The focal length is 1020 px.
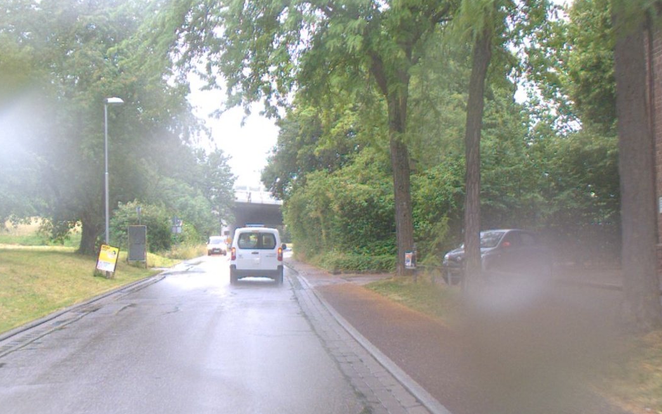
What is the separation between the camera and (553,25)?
32.4 meters

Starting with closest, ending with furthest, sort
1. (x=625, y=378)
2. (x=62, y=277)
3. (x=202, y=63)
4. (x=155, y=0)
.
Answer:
(x=625, y=378) < (x=155, y=0) < (x=62, y=277) < (x=202, y=63)

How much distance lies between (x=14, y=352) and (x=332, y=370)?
4.74m

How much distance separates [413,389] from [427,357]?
2.37m

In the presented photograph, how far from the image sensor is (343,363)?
12018 mm

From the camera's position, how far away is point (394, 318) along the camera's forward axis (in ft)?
58.3

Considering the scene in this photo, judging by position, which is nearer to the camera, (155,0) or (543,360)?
(543,360)

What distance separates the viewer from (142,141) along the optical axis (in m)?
42.6

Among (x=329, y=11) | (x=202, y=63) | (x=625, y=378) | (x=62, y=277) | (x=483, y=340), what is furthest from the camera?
(x=202, y=63)

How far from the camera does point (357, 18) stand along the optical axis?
57.3ft

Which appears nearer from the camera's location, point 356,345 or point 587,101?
point 356,345

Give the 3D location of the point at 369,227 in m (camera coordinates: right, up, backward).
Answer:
(1.58, -0.80, -42.29)

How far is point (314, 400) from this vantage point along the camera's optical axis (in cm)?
944

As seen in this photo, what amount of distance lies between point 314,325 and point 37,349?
4.65 metres

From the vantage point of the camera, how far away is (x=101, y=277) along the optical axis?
34533mm

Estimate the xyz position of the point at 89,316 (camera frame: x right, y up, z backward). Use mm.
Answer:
(-4585, -1990, -19203)

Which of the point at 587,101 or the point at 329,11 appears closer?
the point at 329,11

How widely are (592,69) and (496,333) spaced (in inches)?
1158

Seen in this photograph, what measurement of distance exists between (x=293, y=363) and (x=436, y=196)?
28772 millimetres

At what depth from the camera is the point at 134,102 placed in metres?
40.7

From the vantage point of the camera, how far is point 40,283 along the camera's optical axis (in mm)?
27124

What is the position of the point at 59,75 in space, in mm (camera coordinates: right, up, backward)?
(-10811, 4974, -40384)

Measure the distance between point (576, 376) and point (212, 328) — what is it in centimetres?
736
